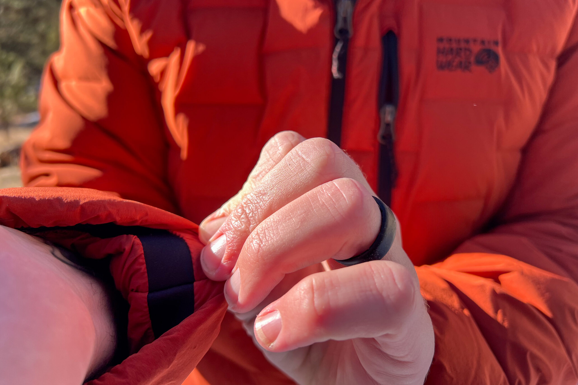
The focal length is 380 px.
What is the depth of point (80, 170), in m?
0.28
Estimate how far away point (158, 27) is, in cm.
29.0
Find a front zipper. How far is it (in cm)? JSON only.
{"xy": [388, 117], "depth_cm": 29.0}
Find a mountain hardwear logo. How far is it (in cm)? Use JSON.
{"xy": [466, 54], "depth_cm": 29.4}
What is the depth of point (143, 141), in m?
0.32
